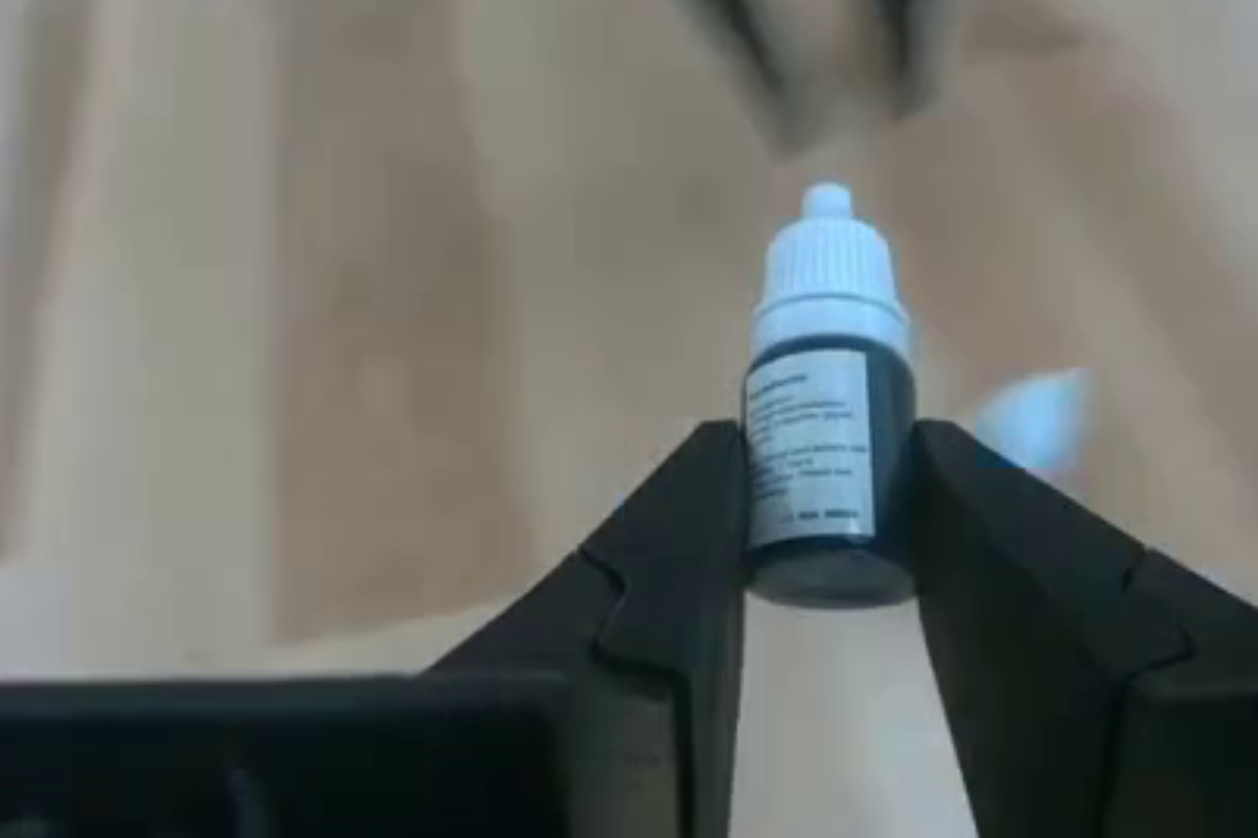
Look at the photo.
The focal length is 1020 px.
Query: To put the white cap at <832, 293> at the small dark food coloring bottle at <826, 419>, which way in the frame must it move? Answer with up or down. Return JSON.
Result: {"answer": "down"}
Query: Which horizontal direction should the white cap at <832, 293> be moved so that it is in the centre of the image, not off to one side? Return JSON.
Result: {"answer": "left"}
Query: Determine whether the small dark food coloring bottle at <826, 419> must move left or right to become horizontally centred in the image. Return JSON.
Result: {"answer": "left"}
